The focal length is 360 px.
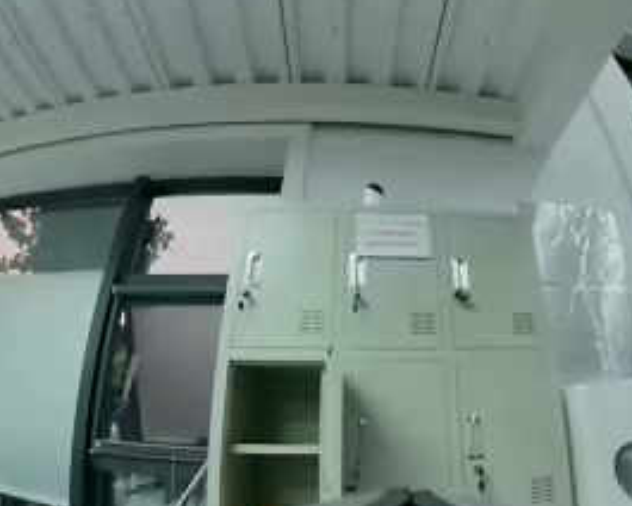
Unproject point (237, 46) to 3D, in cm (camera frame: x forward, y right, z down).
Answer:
(179.3, -42.8, -103.8)

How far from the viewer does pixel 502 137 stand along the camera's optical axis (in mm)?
1842

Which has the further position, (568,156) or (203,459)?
(568,156)

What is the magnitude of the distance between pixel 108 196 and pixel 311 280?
6.208 feet

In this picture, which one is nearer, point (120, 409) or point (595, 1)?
point (595, 1)

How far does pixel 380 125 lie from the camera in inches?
75.94

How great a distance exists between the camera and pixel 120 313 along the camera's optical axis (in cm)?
186.6

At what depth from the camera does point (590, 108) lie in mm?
1997

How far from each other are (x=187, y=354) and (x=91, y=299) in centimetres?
65.5

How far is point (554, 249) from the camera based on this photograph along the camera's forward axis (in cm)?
99.3

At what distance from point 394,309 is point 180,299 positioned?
1.313 meters

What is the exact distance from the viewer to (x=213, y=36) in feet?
5.774

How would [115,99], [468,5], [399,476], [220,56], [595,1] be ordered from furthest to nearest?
[115,99]
[220,56]
[468,5]
[595,1]
[399,476]

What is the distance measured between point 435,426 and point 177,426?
142.9 centimetres

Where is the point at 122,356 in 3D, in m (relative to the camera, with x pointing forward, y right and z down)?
(1.795, -1.015, 0.496)

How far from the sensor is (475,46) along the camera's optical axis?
1608mm

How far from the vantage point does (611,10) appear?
103.6 centimetres

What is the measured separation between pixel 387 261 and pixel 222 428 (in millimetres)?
613

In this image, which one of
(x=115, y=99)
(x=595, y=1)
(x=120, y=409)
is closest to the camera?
(x=595, y=1)

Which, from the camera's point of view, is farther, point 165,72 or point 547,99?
point 165,72

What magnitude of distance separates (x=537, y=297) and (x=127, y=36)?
2201mm

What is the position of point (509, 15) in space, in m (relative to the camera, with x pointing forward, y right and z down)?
(1.424, 0.827, -1.170)

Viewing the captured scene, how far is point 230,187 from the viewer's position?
2211 millimetres
